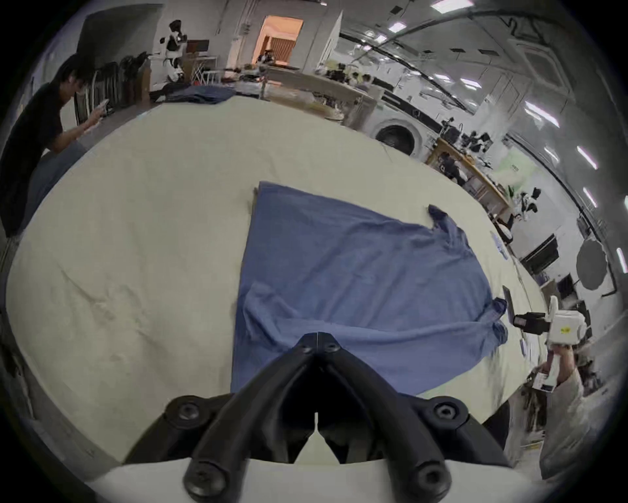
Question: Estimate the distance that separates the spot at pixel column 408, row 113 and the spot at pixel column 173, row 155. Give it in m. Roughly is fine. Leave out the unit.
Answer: 1.49

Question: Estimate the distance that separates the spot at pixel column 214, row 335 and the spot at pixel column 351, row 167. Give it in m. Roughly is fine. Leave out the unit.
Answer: 0.50

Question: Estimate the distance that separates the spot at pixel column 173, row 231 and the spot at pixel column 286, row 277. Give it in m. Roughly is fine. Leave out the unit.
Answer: 0.17

